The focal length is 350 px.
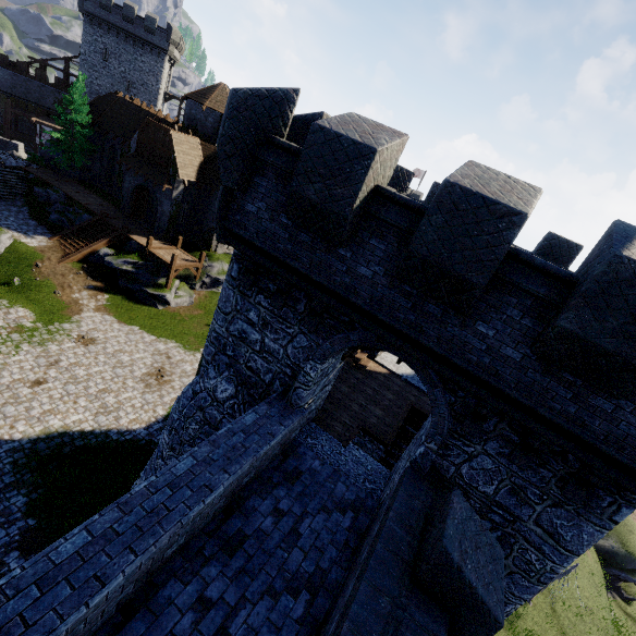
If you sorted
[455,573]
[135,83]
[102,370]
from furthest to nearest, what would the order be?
[135,83] → [102,370] → [455,573]

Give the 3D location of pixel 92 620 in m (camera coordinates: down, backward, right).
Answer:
(3.84, -4.43, -2.87)

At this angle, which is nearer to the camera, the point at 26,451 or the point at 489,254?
the point at 489,254

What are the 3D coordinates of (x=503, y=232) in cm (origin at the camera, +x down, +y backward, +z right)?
(-127, -516, 277)

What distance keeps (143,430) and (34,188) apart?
27342mm

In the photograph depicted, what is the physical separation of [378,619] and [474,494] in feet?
11.8

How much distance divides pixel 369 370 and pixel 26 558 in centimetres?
1472

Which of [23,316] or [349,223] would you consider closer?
[349,223]

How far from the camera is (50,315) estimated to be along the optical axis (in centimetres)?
2394

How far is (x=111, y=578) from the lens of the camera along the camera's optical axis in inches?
177

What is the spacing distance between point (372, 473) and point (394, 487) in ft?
7.74

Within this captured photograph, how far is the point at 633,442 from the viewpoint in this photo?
17.5 ft

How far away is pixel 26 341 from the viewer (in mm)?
21269

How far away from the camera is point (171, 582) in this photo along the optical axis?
5561 mm

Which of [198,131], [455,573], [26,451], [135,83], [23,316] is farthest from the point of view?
[135,83]

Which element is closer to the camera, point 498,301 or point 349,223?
point 498,301

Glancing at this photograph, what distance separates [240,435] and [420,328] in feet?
14.2

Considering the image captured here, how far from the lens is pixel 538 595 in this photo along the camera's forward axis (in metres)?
23.5

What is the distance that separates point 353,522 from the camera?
7779 millimetres

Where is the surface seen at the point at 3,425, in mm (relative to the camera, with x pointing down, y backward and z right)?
(5021, -16475, -14632)

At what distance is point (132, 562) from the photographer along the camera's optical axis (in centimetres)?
472

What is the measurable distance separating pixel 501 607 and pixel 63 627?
18.5 ft

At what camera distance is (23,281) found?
25125mm
